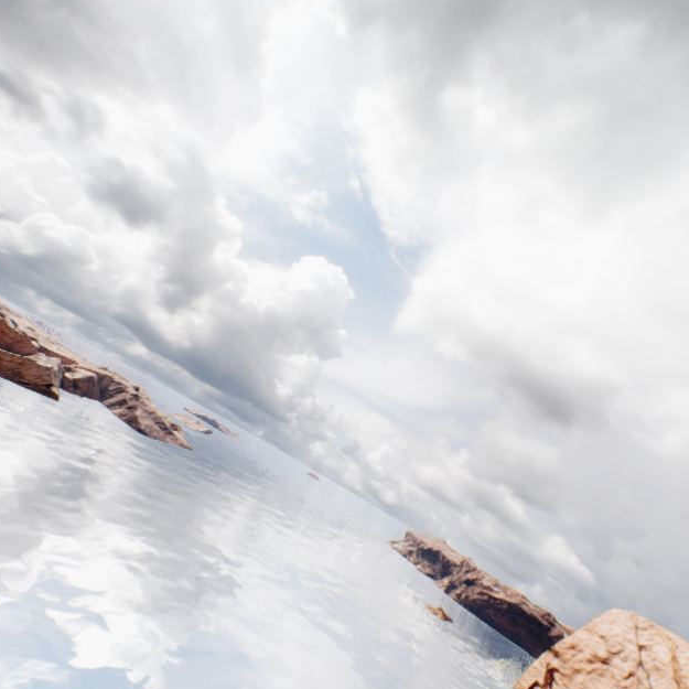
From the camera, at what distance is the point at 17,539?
127 ft

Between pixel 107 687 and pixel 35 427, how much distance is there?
64.3 meters

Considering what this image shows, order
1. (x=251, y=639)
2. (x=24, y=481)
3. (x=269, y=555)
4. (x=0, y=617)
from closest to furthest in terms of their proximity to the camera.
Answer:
(x=0, y=617)
(x=251, y=639)
(x=24, y=481)
(x=269, y=555)

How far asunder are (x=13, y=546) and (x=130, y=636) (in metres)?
16.1

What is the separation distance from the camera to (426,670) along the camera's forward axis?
209 feet

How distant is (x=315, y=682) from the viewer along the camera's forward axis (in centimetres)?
4313

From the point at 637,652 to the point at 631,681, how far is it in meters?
6.46

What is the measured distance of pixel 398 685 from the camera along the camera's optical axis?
53.5 metres

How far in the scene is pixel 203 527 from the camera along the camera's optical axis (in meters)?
70.7

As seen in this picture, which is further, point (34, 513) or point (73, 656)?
point (34, 513)

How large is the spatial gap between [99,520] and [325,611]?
137ft

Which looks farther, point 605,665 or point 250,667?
point 605,665

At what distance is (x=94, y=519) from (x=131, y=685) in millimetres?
28355

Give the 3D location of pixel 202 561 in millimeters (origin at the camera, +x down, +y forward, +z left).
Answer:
(34954, 56854, 22849)

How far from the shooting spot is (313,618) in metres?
59.1

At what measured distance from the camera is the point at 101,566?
42.1m

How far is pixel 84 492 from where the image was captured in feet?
189

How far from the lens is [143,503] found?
66.2 m

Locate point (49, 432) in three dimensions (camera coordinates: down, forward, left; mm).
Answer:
(18588, 74232, 62023)

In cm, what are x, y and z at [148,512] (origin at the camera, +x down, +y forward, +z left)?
(3018, 6358, 3527)

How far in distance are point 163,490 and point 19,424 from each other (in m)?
30.3

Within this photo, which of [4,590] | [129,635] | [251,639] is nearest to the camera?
[4,590]

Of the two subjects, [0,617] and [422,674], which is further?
[422,674]
